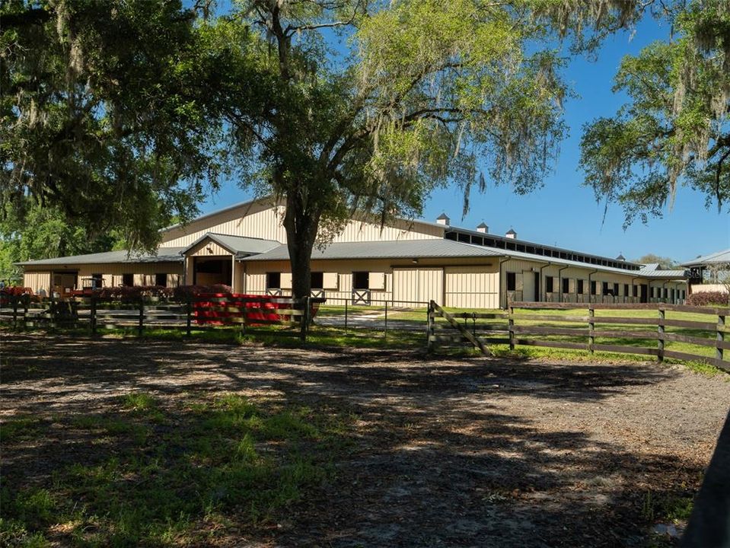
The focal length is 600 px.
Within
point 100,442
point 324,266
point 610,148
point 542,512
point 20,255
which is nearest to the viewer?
point 542,512

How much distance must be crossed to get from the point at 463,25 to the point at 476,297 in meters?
19.7

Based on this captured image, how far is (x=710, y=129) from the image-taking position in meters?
17.2

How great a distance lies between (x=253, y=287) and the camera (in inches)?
1604

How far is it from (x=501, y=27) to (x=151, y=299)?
1437cm

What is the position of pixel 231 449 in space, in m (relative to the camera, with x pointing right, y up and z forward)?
(-1.26, -1.65, 5.68)

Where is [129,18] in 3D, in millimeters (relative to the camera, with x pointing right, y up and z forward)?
(-4482, 4851, 11438)

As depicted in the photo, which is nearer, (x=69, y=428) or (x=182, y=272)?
(x=69, y=428)

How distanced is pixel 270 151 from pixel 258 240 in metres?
30.5

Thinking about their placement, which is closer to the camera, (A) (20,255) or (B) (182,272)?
(B) (182,272)

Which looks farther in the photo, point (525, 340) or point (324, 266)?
point (324, 266)

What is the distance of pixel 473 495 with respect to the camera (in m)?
4.66

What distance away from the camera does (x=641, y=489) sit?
4.87 m

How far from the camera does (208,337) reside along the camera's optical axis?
17875 mm

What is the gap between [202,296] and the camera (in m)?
20.5

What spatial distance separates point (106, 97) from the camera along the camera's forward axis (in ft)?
43.5

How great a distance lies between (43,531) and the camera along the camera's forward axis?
3.85 m

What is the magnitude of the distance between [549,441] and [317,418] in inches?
105

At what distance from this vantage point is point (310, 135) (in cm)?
1606

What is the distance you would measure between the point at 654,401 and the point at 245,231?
4016 cm

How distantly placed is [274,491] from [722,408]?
22.3 feet

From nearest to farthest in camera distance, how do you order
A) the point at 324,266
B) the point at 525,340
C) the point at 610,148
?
the point at 525,340, the point at 610,148, the point at 324,266

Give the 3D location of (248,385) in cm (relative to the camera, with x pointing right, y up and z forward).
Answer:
(-188, -180, 970)
